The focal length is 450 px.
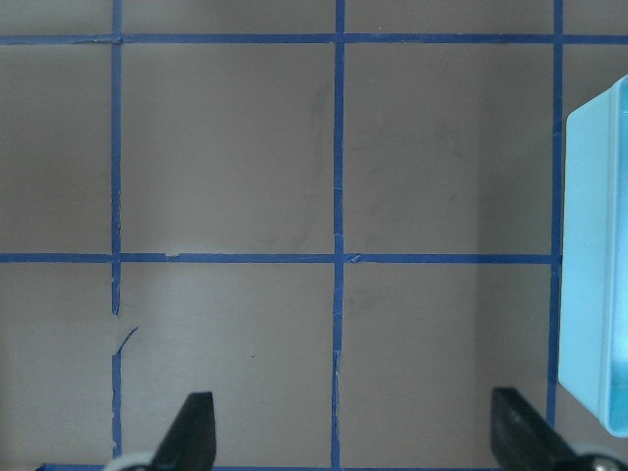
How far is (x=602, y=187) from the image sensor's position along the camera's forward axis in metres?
0.417

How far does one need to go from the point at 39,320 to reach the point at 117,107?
251 mm

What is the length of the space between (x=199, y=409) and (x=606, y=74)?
1.801 feet

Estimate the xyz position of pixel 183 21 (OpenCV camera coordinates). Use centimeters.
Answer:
(-14.8, -22.9, 49.1)

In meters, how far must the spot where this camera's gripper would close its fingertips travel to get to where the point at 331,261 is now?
0.342

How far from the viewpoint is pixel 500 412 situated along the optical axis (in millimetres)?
138

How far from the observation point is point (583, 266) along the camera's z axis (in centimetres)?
44.9

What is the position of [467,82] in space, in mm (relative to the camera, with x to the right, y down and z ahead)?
(161, -163, 493)

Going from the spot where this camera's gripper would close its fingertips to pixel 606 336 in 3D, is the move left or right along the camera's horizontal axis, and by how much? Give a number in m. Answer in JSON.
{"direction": "right", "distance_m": 0.245}

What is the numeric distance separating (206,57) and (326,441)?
1.456ft

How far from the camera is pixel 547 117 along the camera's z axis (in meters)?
0.494

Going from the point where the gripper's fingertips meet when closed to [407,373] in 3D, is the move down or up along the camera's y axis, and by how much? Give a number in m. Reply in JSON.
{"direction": "down", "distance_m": 0.097}

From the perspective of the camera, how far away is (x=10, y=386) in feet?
1.655

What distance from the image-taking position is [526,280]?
19.71 inches

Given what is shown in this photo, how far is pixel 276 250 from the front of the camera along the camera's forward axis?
0.501 m

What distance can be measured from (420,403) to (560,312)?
18.4 centimetres

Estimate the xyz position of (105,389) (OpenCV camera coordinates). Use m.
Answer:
(-0.239, 0.175, 0.505)

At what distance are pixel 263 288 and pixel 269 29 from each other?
28.3 cm

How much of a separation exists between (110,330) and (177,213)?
0.150m

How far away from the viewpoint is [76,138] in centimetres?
49.5

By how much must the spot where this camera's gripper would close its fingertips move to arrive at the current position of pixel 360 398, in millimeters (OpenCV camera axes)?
(34, 126, 346)

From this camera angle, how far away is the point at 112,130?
495mm
